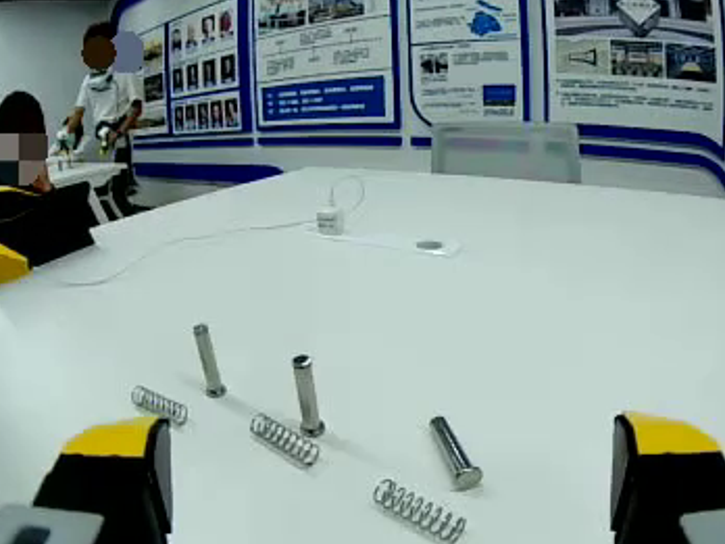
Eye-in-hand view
1. Depth to the point at 232,111, please. (in cm) A rough figure will do. Don't use digits.
three hundred fourteen centimetres
2. Tell me how far into the scene the point at 144,42 sits, measured from the camera. (in cm) A rough figure will do. Don't use digits.
three hundred fifty-two centimetres
3. Is the point at 446,255 nearer the camera than the point at 307,459, or is it the reverse?
the point at 307,459
4. distance camera the point at 353,163
(in cm) A rough figure will do. Don't use digits.
two hundred seventy-three centimetres
5. Is the point at 442,238 nearer the camera than the point at 248,151, or is it the reverse?
the point at 442,238
